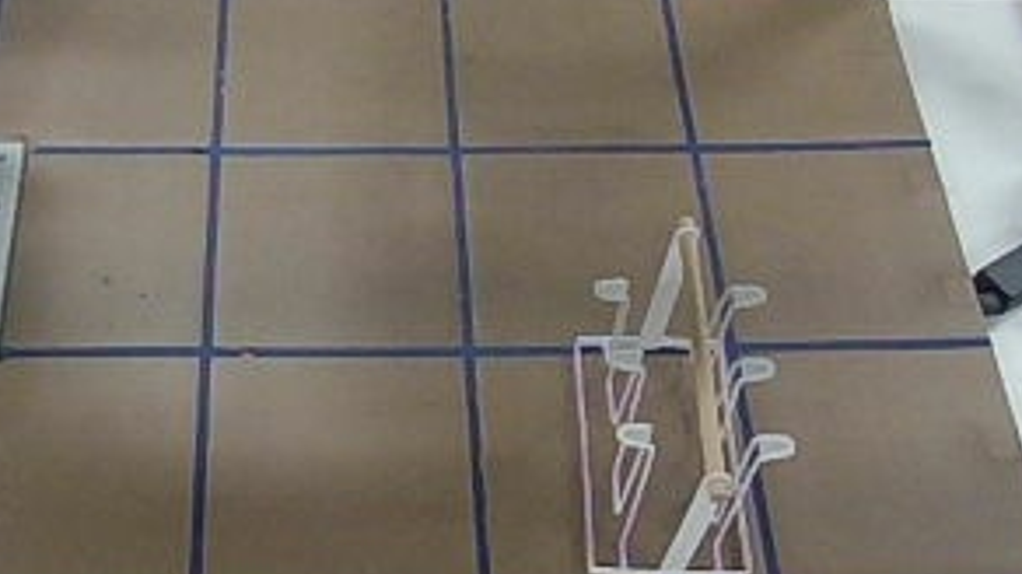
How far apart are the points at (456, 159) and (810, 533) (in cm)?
49.7
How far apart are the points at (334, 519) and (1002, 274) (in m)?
0.729
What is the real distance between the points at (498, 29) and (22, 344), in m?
0.612
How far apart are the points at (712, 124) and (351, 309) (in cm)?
42.9
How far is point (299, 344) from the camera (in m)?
1.185
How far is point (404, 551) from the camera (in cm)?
108.5
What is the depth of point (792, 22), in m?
1.387
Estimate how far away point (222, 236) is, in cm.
124.9
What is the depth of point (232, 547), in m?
1.088
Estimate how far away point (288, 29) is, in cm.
138.8
